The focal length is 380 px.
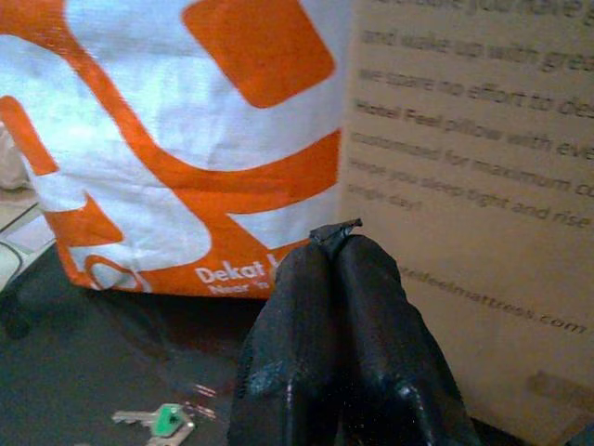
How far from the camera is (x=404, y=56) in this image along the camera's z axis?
0.485ft

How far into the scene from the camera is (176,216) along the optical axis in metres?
0.27

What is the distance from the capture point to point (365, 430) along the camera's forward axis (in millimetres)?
61

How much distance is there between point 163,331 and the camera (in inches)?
13.05

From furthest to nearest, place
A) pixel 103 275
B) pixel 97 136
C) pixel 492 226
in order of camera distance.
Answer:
1. pixel 103 275
2. pixel 97 136
3. pixel 492 226

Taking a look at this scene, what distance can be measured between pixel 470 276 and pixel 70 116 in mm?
261

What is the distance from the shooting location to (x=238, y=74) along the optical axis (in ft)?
0.65

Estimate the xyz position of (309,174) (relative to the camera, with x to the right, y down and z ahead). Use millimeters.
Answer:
(8, -28, 239)

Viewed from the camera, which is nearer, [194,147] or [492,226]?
[492,226]

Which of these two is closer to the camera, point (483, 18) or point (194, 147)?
point (483, 18)

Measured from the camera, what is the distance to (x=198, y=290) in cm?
31.7

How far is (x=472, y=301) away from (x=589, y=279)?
0.05 m

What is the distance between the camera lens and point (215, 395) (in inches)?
11.26

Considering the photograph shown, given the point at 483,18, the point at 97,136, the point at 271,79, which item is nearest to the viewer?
the point at 483,18

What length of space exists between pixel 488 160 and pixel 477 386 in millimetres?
164

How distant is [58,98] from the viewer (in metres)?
0.24

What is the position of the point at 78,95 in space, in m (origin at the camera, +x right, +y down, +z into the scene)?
(-0.135, -0.076, 0.232)

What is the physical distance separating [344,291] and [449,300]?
158 millimetres

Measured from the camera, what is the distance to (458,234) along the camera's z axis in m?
0.18

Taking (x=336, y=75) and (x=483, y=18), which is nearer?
(x=483, y=18)

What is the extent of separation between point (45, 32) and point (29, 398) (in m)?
0.26

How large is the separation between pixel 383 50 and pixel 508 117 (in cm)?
5.5

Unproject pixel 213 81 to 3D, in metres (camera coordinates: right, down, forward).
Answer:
(-0.045, -0.073, 0.201)
